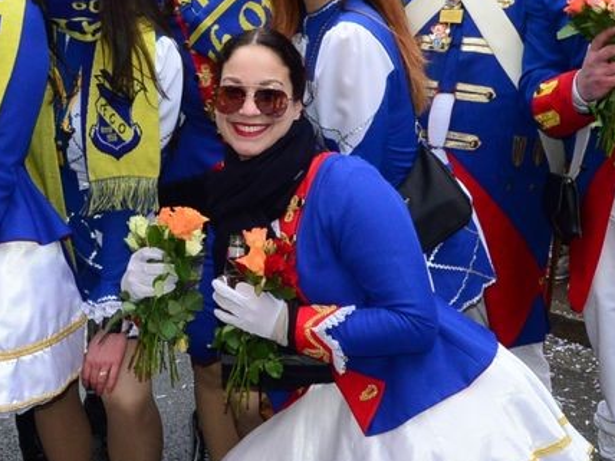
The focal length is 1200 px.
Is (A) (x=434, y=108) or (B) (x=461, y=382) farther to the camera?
(A) (x=434, y=108)

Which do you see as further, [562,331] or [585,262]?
[562,331]

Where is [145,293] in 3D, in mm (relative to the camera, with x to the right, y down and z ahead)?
(-409, 159, 3010)

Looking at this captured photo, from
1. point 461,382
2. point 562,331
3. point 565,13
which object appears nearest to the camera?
point 461,382

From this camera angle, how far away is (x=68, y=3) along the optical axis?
3462 mm

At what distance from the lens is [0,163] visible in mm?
3228

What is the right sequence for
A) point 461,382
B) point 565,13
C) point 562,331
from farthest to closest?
point 562,331, point 565,13, point 461,382

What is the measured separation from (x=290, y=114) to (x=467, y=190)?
929 millimetres

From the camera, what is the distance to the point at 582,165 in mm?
3738

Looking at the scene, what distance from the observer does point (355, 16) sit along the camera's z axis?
333 centimetres

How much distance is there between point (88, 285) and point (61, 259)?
0.59 feet

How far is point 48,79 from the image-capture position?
3387mm

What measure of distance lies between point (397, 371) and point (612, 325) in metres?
0.99

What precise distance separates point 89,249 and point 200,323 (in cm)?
42

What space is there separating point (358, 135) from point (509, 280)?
3.02ft

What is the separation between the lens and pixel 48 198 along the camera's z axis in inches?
138

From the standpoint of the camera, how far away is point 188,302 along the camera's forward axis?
300cm

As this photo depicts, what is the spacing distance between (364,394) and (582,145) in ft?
4.14

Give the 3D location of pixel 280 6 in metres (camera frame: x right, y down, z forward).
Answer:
(-0.08, -0.67, 3.55)

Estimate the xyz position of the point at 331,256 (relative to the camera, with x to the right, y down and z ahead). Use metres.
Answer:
(0.06, 0.06, 2.98)

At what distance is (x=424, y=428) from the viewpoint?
2.93 metres

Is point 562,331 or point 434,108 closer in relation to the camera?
point 434,108

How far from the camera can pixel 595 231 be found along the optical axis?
12.1 ft
